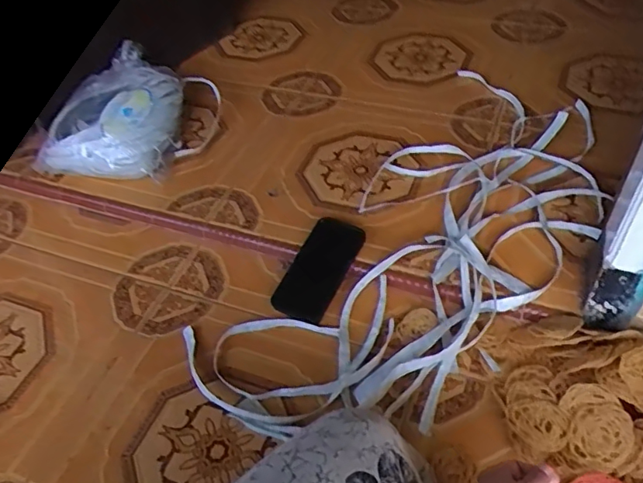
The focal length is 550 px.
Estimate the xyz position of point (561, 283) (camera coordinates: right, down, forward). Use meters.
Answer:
(0.334, 0.058, 0.770)

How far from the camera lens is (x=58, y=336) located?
2.597 feet

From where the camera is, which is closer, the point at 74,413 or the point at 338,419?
the point at 338,419

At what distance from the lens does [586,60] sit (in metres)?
1.183

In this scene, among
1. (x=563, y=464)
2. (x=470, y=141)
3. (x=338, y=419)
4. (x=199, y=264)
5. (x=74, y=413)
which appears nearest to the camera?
(x=338, y=419)

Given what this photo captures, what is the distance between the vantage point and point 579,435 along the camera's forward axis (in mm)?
614

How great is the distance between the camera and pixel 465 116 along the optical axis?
1077mm

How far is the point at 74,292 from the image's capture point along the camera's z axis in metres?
0.844

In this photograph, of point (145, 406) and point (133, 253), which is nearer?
point (145, 406)

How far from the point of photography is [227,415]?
0.691 metres

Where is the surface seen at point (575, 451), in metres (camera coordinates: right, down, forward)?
(0.281, 0.233, 0.614)

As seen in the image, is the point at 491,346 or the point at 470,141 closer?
the point at 491,346

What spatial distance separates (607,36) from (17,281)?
1.356m

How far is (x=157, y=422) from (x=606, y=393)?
531 millimetres

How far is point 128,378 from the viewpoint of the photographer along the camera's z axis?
2.404ft

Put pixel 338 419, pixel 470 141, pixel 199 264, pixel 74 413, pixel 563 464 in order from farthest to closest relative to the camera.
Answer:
pixel 470 141
pixel 199 264
pixel 74 413
pixel 563 464
pixel 338 419

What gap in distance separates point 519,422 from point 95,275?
0.642m

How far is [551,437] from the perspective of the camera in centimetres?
63.9

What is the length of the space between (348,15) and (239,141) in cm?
65.6

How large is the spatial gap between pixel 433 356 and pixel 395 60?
0.803m

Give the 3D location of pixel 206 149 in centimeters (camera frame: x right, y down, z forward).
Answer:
(-22.3, -17.8, 107.5)

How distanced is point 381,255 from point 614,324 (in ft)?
1.082

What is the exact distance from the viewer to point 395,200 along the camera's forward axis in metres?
0.924
